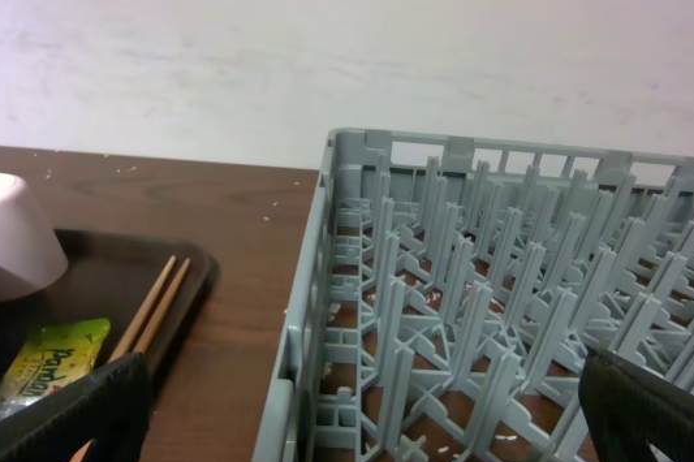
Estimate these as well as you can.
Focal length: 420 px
From the tips of the fingers, how far forward along the approach axis is the rack at (500, 324)? (in millimetres) Use a full sentence. Looking down the gripper's axis, the fingertips are behind the rack at (500, 324) by 215mm.
In image terms, is the rack at (500, 324) left of the end effector? no
